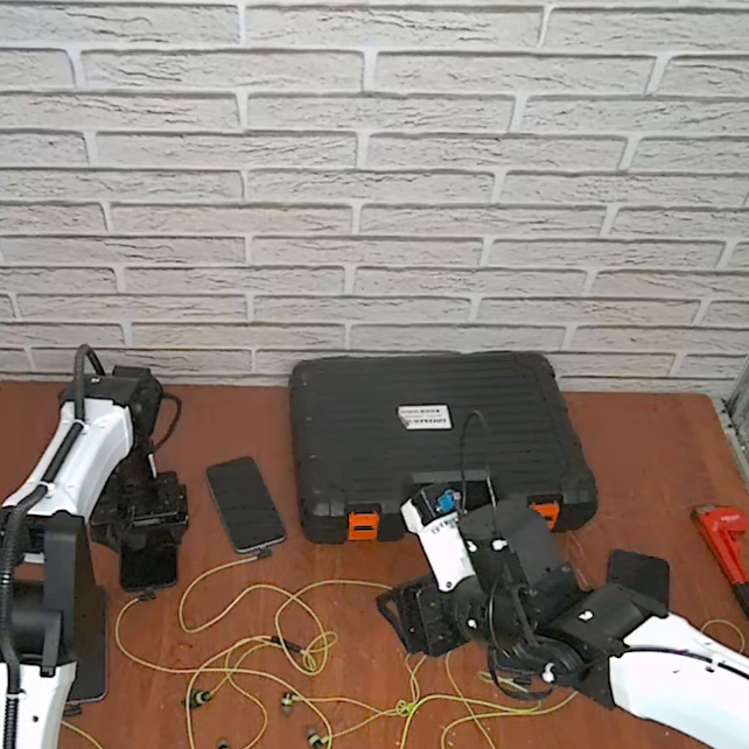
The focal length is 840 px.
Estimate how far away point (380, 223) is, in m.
1.057
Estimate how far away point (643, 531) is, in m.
1.088
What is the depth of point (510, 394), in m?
1.164
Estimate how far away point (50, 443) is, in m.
0.761
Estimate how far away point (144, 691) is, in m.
0.951
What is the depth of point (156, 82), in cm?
91.5
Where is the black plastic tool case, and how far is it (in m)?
(502, 426), 1.110 m
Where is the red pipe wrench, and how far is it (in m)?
(723, 525), 1.077 m
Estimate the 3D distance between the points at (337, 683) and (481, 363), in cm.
50.8
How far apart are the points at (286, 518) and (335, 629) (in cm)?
17.2
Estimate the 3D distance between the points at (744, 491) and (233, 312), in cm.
73.7
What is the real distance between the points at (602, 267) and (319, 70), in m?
0.456
